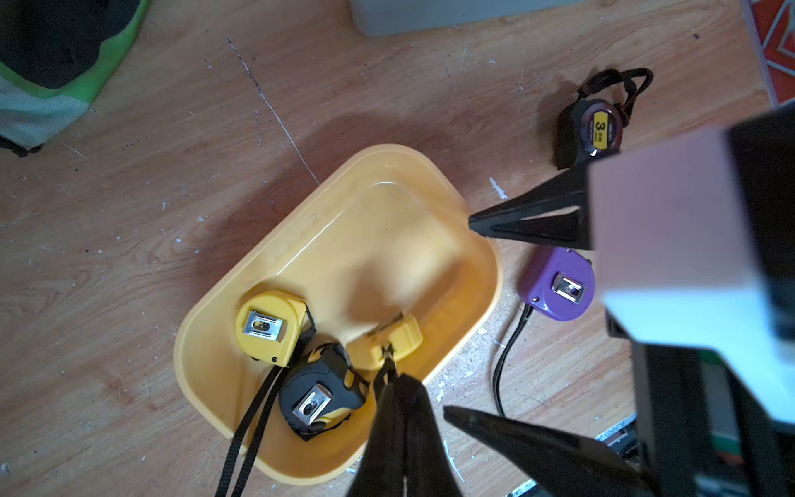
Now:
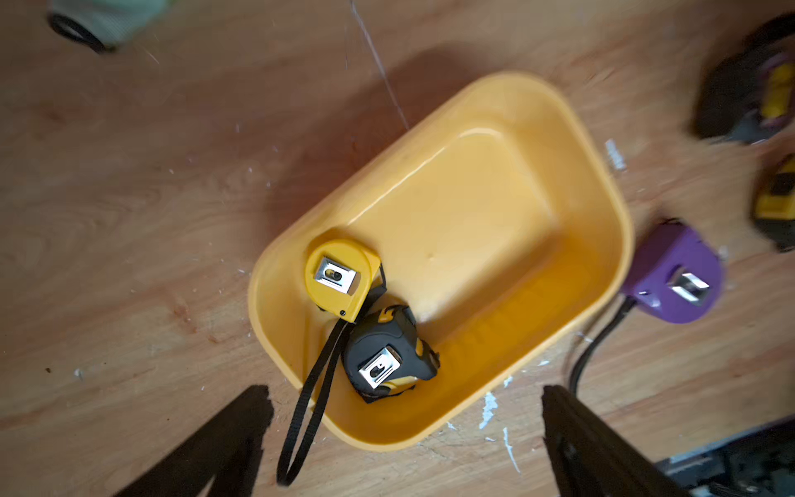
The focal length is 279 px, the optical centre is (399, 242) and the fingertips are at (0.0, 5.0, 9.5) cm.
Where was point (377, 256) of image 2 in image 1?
[303, 302]
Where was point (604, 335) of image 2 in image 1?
[513, 340]
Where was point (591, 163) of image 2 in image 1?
[460, 205]
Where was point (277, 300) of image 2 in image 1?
[207, 357]
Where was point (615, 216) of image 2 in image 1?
[487, 243]
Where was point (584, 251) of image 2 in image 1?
[476, 272]
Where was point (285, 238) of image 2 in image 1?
[208, 299]
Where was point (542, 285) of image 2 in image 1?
[450, 305]
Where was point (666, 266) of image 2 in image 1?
[548, 275]
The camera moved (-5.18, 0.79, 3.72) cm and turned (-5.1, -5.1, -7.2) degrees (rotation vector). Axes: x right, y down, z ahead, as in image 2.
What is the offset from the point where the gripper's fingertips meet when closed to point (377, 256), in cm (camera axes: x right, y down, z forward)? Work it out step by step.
Same point in image 1: (303, 302)
Lens distortion: small
With the camera's turn undone = (303, 302) rotated by (5.1, 5.1, 7.2) degrees = (326, 265)
Parallax in x = 326 − 377 = -51 px
Pixels from centre = 326 − 399 = -73 px
Depth = (focal length × move right − pixels from centre × move ahead) / parallax = (279 × (-5.18) − (-73) × 3.72) / (-51) = (-1445.22 − (-271.56)) / (-51) = -1173.66 / (-51) = 23.0 cm
Right of the camera = (x − centre x) × depth / focal length = (377 − 399) × 23.0 / 279 = -1.8 cm
Down from the camera = (y − centre y) × depth / focal length = (256 − 242) × 23.0 / 279 = 1.2 cm
Offset = (right, down, depth) − fingertips = (-1.8, 1.2, 23.0) − (0.0, 5.0, 9.5) = (-1.8, -3.8, 13.5) cm
Between the fingers? no
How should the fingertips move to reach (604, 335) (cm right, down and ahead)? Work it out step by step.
Same point in image 1: (513, 340)
Lens distortion: small
With the camera's turn undone = (513, 340) rotated by (5.1, 5.1, 7.2) degrees = (527, 331)
Parallax in x = 527 − 604 = -77 px
Pixels from centre = 527 − 399 = 128 px
Depth = (focal length × move right − pixels from centre × move ahead) / parallax = (279 × (-5.18) − 128 × 3.72) / (-77) = (-1445.22 − 476.16) / (-77) = -1921.38 / (-77) = 25.0 cm
Right of the camera ≈ 18.4 cm
Down from the camera ≈ 7.9 cm
Offset = (right, down, depth) − fingertips = (18.4, 7.9, 25.0) − (0.0, 5.0, 9.5) = (18.4, 2.9, 15.5) cm
Between the fingers? no
